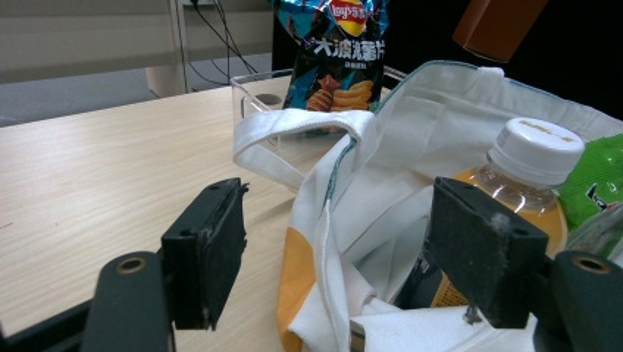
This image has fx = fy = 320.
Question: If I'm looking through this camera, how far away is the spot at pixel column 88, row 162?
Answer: 357 millimeters.

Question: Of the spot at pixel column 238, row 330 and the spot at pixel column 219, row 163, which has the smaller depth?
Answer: The spot at pixel column 238, row 330.

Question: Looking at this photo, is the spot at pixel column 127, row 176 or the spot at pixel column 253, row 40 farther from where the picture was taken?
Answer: The spot at pixel column 253, row 40.

